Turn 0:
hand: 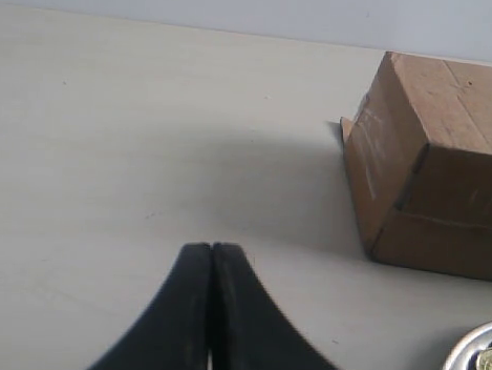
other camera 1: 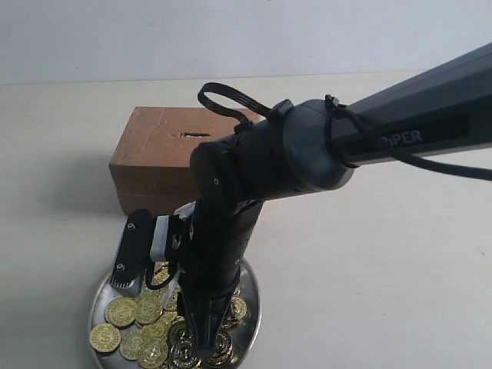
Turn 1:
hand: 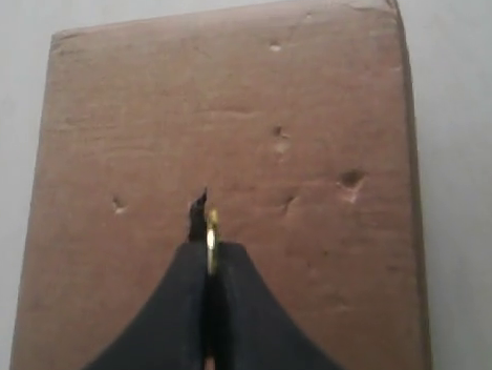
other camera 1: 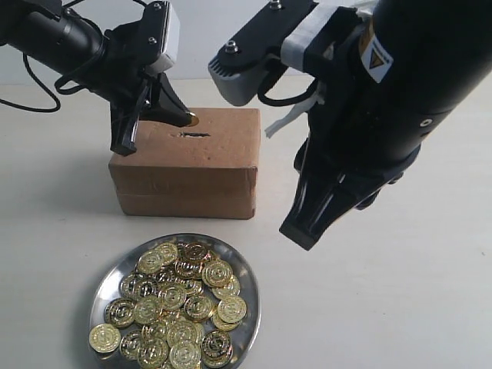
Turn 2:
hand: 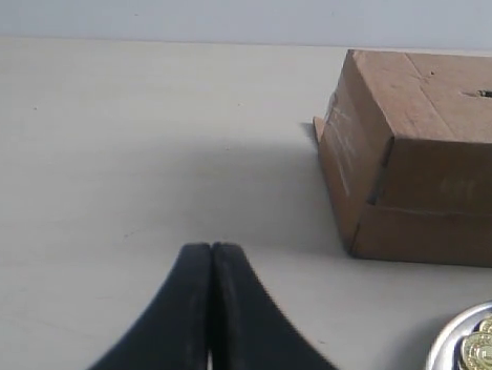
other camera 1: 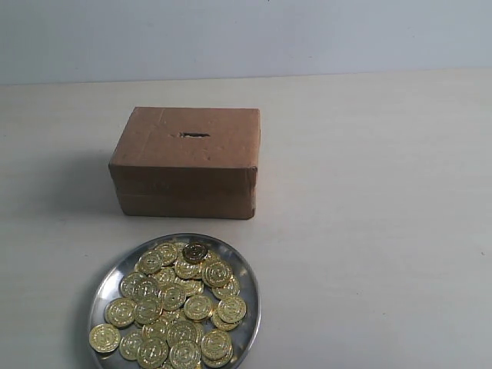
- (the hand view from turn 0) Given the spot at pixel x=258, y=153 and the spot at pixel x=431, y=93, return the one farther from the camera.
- the spot at pixel x=258, y=153
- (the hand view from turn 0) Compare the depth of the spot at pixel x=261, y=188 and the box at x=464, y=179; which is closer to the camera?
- the box at x=464, y=179
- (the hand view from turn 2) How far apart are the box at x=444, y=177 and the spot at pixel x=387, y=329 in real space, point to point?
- about 101 millimeters
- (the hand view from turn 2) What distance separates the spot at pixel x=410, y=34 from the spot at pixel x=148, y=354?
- about 703 millimeters
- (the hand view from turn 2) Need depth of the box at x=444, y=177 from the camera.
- about 337 millimeters
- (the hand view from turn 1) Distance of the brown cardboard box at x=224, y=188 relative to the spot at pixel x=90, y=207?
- about 50 millimeters
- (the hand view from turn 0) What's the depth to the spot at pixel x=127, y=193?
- about 392 millimeters
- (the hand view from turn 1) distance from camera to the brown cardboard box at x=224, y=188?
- about 170 millimeters
